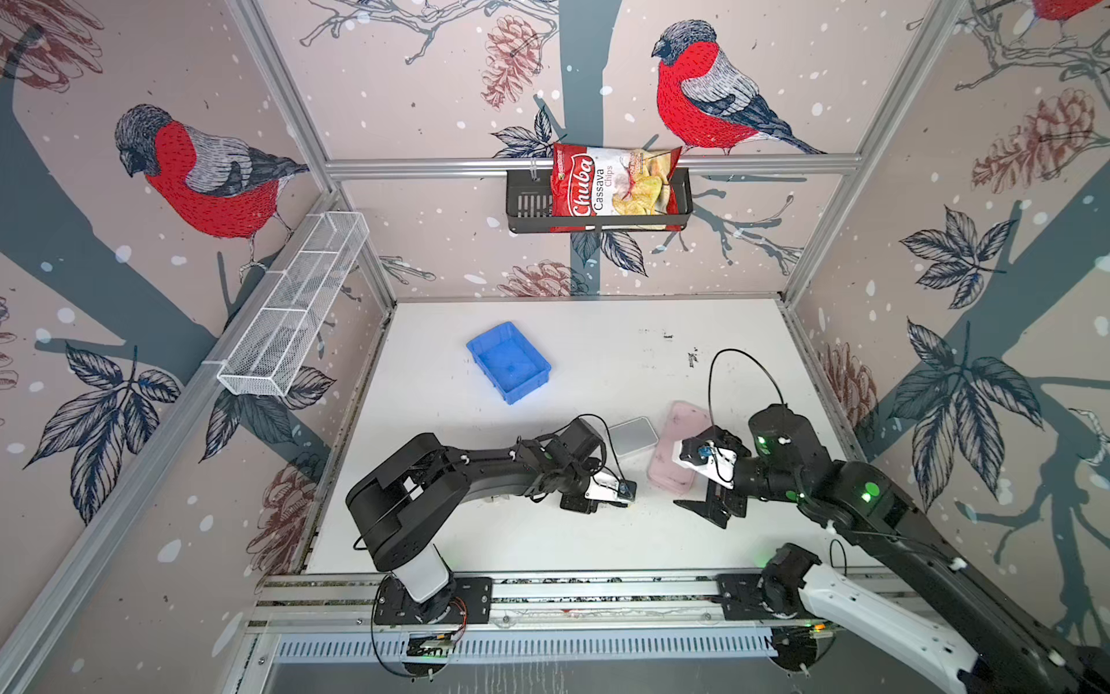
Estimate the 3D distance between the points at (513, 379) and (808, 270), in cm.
87.7
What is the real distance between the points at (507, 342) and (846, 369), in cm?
85.3
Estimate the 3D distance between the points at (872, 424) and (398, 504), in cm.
100.3
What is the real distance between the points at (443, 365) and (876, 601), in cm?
95.7
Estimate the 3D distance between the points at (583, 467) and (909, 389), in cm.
66.9
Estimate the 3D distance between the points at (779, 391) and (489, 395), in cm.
70.4
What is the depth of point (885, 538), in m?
0.45
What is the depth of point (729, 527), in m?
0.83
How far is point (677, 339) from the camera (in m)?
1.13
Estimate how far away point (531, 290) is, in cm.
126.0
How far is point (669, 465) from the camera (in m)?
0.89
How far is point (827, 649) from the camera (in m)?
0.70
